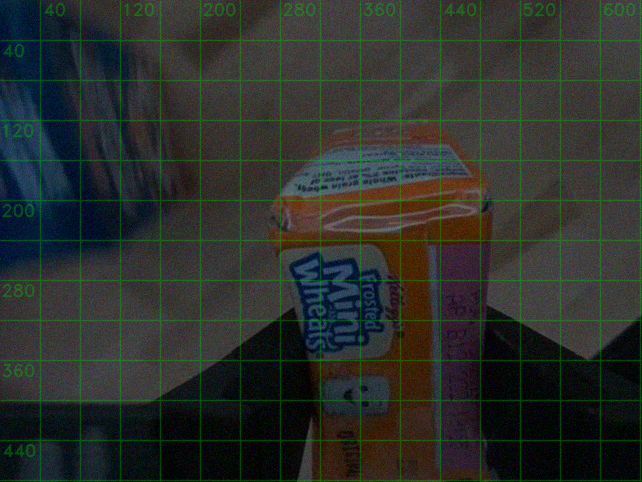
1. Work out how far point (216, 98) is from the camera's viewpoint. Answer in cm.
23.7 cm.
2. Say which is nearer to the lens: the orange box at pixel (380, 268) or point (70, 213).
The orange box at pixel (380, 268).
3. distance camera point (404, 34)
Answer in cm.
23.8 cm.
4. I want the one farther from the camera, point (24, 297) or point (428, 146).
Point (24, 297).
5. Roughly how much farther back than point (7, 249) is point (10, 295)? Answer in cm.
12.9 cm.
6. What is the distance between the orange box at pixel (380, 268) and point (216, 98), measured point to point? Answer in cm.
19.2 cm.
